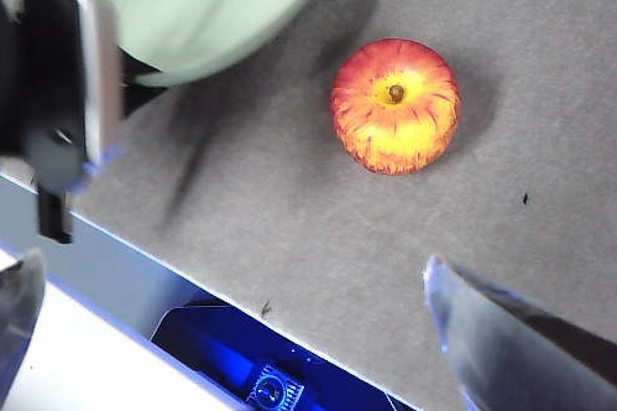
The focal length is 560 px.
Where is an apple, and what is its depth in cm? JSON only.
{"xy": [393, 107], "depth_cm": 28.9}
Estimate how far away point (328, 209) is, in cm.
35.0
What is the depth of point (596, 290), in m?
0.285
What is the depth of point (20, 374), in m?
0.389
